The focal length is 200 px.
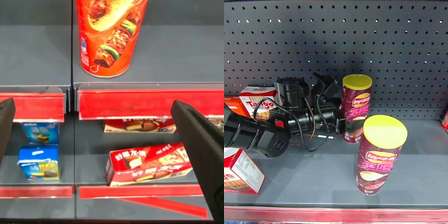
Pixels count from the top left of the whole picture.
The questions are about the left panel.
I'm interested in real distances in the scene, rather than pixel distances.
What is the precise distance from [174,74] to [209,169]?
0.652 ft

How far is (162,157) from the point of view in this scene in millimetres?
521

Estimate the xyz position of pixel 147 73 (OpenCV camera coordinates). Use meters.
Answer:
(0.044, -0.051, 0.273)

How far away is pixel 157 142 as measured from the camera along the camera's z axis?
0.650m

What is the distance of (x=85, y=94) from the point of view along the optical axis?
9.63 inches

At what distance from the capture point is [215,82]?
10.89 inches

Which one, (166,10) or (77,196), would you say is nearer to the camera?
(166,10)

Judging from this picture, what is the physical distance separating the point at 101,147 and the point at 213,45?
1.328ft

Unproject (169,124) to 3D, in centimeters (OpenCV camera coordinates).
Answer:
(16.8, 3.9, 64.7)

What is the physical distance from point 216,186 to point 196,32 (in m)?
0.302

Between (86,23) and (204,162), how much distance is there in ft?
0.566

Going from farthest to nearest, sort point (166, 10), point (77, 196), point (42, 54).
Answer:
point (77, 196) > point (166, 10) > point (42, 54)

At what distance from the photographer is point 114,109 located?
0.850 ft

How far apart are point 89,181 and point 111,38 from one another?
1.434 ft

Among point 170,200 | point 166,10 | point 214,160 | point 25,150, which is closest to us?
point 214,160

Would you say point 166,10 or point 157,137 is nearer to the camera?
point 166,10

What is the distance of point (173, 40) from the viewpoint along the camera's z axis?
0.319 m

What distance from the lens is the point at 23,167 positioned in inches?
18.27

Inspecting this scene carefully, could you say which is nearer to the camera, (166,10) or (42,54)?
(42,54)

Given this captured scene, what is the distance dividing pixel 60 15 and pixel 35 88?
0.571ft

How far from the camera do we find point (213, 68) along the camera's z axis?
0.291 meters

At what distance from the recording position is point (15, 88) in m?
0.243

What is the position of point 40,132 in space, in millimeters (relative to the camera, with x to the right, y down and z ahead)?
(-195, 55, 531)
